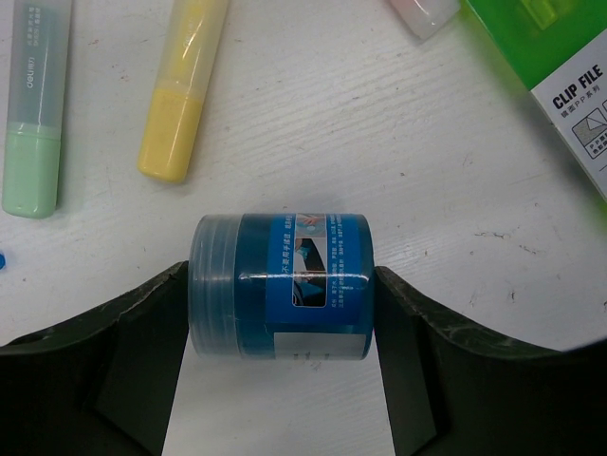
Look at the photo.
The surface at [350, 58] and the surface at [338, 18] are 2.0 centimetres apart.
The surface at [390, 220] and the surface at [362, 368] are 8.4 centimetres apart.
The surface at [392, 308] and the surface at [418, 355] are 2.6 centimetres apart.
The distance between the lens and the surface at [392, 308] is 11.4 centimetres.
